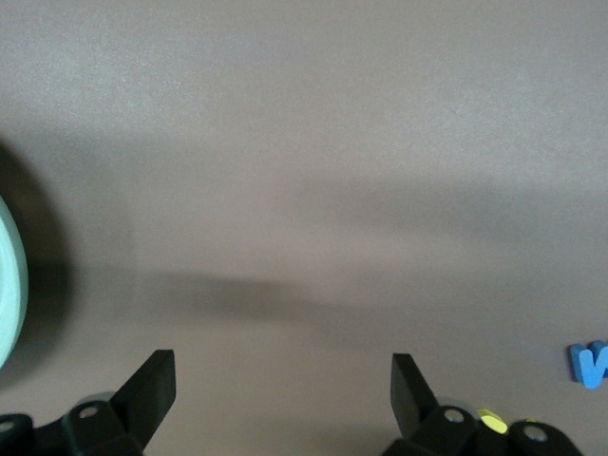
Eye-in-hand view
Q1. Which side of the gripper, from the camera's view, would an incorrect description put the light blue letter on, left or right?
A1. Left

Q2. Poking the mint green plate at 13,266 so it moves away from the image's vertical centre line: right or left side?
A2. Right

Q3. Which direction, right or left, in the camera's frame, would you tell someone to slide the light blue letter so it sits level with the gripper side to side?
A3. Left

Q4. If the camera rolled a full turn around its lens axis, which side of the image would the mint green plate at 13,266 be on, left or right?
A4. Left

